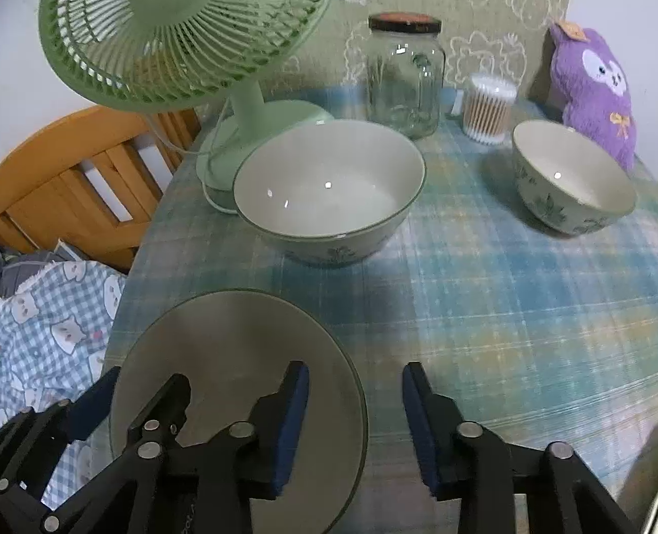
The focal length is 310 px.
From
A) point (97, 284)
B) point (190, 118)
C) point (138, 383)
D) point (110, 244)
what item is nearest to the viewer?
point (138, 383)

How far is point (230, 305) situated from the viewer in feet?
0.483

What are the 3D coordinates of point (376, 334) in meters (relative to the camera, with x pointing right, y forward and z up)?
(0.031, 0.199, -0.044)

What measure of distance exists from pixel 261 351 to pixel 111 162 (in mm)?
520

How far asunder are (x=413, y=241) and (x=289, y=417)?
185mm

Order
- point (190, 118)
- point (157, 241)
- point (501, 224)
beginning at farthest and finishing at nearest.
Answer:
point (190, 118), point (157, 241), point (501, 224)

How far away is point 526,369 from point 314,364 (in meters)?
0.144

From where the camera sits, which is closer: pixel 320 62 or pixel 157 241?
pixel 157 241

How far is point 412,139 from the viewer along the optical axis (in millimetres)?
318

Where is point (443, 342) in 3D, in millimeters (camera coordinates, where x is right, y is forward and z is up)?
(74, 189, -49)

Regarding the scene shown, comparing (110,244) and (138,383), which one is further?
(110,244)

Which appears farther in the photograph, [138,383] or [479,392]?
[479,392]

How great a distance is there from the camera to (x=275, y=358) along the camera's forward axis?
15.7 centimetres

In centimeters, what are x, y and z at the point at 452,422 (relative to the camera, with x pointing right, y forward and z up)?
(3.5, 7.6, -4.4)

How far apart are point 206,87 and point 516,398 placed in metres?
0.304

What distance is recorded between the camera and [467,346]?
7.26 inches

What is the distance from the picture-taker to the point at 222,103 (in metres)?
0.411

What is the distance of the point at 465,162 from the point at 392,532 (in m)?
0.326

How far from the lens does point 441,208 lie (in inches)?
10.08

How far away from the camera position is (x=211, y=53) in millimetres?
159

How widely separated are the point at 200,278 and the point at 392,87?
0.821 feet

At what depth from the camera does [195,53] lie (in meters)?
0.154

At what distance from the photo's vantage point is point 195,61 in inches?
6.27
